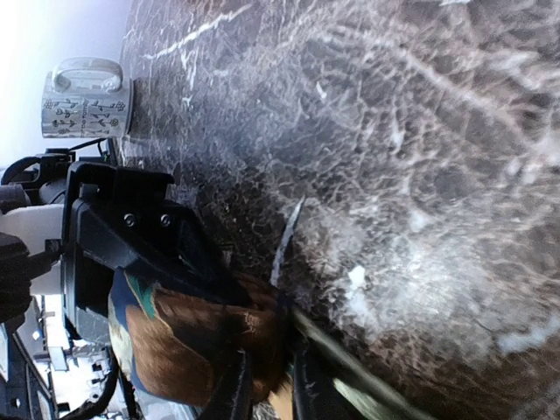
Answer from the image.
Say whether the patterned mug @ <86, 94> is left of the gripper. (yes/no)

yes

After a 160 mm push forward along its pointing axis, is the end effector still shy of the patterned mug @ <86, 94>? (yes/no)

yes

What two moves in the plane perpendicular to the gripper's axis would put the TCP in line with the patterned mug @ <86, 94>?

223 mm to the left; 87 mm up

